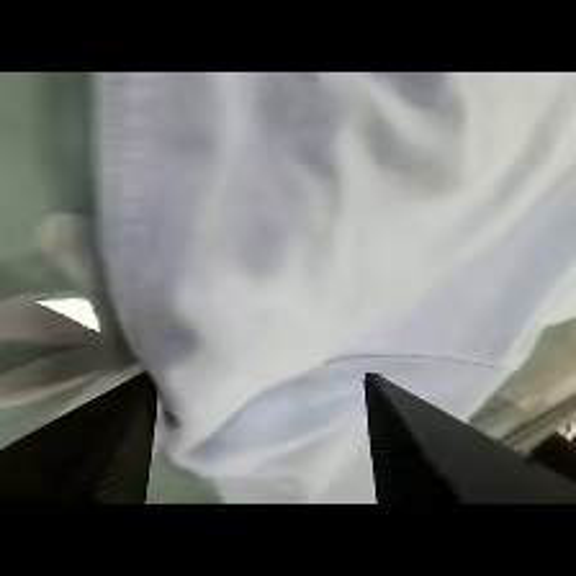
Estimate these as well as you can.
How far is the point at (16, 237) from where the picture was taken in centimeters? 13.0
